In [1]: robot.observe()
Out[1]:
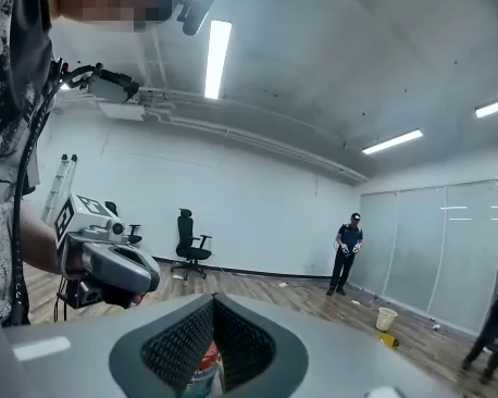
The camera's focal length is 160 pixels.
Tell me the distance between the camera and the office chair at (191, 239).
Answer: 2.79 metres
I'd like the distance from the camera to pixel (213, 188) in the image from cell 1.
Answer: 3.48 metres
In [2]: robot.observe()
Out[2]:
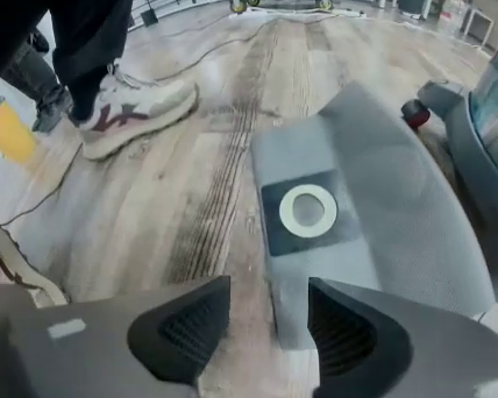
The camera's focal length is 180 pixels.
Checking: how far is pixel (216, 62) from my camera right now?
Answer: 0.45 metres
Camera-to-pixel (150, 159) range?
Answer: 0.29 metres
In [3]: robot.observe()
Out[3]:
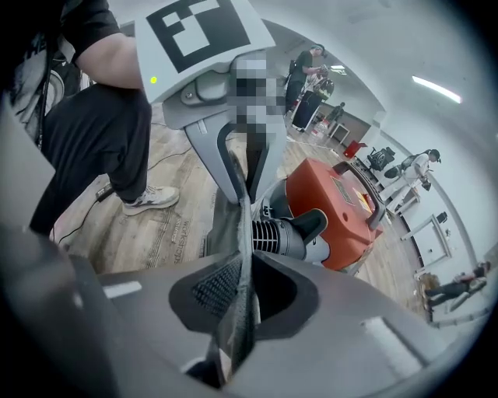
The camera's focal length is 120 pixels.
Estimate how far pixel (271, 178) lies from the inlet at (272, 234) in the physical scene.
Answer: 0.07 metres
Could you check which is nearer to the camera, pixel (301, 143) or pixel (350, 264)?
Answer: pixel (350, 264)
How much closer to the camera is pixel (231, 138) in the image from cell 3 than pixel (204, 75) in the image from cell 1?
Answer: 1.44 metres
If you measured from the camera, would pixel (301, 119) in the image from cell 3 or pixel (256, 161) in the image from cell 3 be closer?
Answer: pixel (256, 161) in the image from cell 3
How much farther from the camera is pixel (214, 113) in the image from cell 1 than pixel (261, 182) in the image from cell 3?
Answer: 3.24 metres
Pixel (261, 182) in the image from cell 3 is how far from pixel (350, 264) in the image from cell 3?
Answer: 0.20 metres
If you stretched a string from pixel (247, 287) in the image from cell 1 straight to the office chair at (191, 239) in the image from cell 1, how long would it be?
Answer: 1.39 metres
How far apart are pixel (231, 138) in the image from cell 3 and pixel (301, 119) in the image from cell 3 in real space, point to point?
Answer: 2.55 metres
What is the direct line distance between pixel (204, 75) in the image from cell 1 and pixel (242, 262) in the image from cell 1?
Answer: 3.92 metres
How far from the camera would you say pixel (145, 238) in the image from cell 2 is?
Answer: 0.23 metres
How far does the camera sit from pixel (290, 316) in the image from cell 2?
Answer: 0.16 metres
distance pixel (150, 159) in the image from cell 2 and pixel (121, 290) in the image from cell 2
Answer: 0.21 metres
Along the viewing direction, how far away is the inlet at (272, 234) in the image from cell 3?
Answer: 0.14 metres
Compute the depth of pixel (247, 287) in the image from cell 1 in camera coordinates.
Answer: 2.77 metres
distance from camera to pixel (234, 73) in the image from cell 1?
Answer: 2.74 metres
